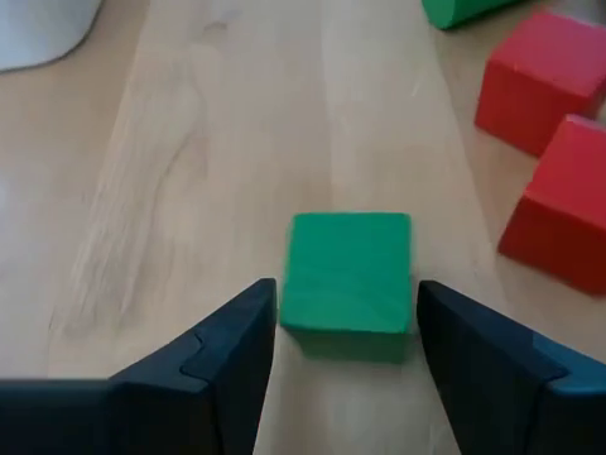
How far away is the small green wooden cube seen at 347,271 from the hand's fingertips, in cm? About 1.9 cm
